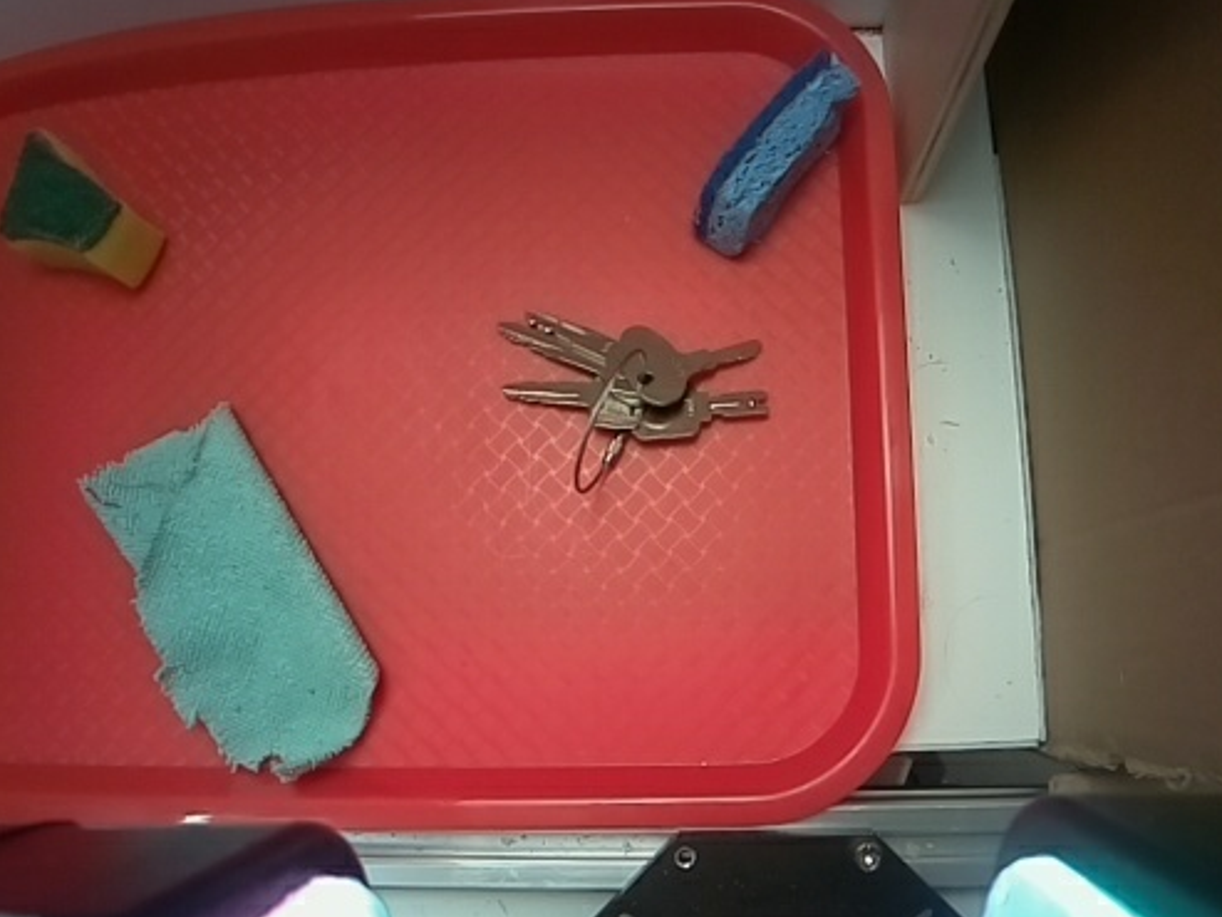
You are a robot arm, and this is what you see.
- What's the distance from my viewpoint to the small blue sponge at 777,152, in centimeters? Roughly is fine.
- Approximately 28 centimeters.
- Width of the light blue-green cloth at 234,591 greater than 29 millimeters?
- Yep
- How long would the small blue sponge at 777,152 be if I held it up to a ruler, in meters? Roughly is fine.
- I'd guess 0.08 meters.
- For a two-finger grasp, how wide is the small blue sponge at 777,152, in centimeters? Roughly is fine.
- I'd put it at 3 centimeters.
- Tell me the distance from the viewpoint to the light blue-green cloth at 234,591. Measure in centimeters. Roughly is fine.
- 28 centimeters from the camera.
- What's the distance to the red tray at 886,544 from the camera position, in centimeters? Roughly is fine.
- Maybe 28 centimeters.
